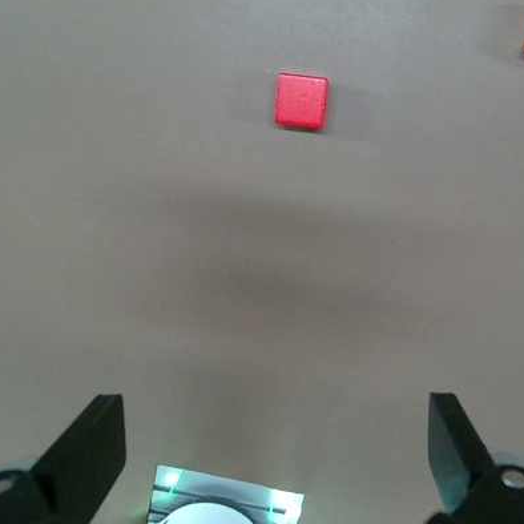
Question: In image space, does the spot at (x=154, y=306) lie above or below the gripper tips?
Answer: Above.

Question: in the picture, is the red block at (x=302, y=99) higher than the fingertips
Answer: Yes.

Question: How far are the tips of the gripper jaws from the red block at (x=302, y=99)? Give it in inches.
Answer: 15.2 inches.

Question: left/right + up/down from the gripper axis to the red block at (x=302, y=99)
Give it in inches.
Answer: Right 0.1 inches / up 5.6 inches.

